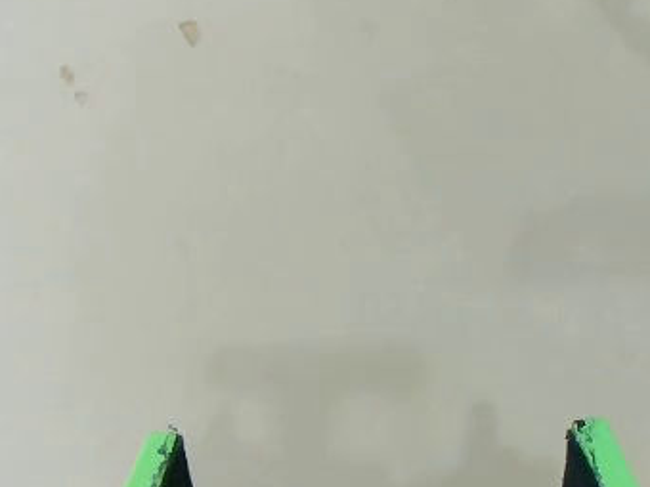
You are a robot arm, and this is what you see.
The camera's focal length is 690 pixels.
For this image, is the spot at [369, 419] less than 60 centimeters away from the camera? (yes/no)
yes
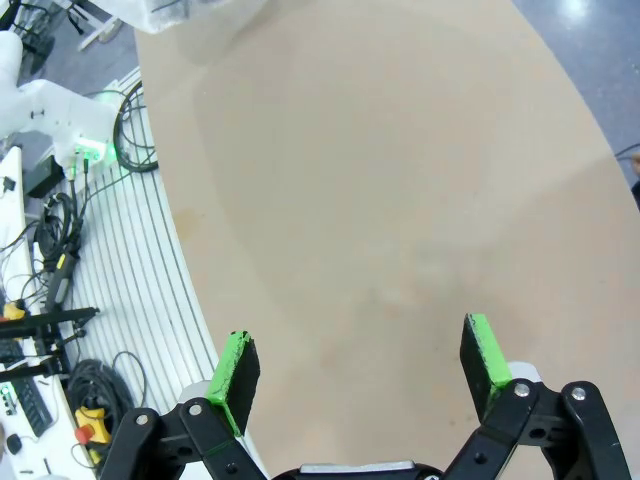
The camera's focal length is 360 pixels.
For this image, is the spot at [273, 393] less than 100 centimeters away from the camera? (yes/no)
yes
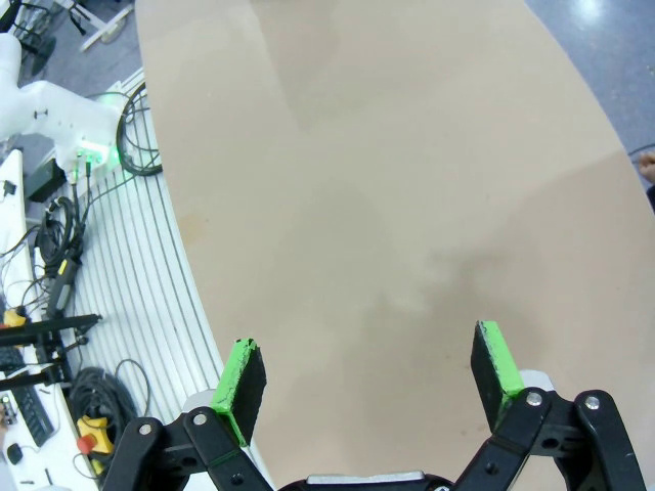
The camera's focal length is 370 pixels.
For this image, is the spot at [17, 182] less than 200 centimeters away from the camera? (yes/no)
yes
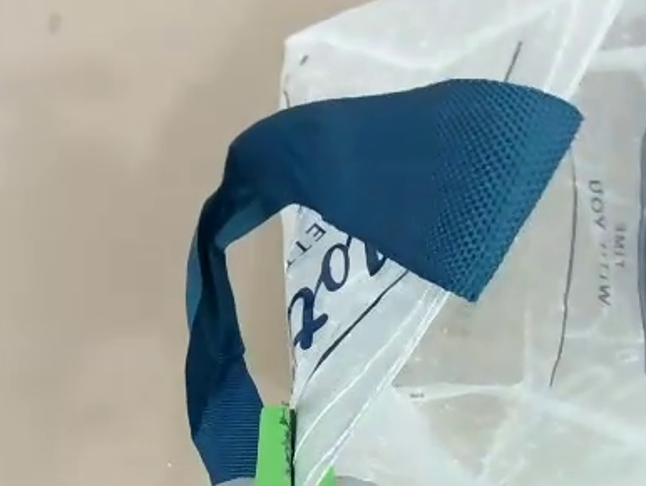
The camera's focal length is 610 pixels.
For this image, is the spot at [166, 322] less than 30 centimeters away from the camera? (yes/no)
no
